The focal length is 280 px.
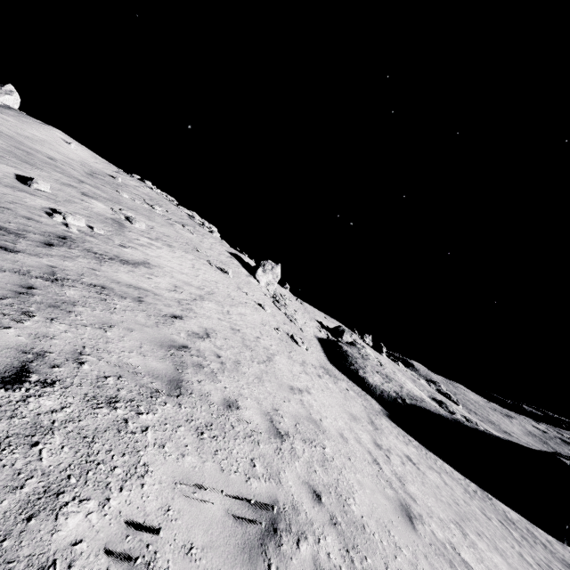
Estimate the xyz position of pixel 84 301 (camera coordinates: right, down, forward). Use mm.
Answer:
(-4030, 331, 5719)

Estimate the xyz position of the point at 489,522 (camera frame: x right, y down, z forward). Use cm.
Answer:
(723, 839, 1008)

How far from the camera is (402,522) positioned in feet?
17.0

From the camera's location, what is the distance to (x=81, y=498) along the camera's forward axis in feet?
7.36

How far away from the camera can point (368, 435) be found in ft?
33.5

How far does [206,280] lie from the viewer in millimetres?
17453

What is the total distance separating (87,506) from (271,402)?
4.84m

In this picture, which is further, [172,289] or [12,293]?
[172,289]

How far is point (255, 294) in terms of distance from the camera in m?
25.4

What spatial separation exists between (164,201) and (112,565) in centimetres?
3873

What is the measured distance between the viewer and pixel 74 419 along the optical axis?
2896 millimetres

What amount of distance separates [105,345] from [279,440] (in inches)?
134

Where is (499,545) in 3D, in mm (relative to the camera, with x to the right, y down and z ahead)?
(6018, 7320, 8008)

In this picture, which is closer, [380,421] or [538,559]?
[538,559]

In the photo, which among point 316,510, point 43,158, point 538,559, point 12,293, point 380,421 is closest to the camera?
point 316,510

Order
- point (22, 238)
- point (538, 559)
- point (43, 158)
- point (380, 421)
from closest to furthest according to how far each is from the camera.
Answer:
point (22, 238), point (538, 559), point (380, 421), point (43, 158)

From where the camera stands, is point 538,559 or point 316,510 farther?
point 538,559

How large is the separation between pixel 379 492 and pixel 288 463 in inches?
102

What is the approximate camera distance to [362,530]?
164 inches

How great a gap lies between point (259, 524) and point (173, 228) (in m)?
26.2

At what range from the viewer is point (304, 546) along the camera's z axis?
10.5 ft

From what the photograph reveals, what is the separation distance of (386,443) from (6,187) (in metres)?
17.4

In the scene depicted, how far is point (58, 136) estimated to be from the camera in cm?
3000
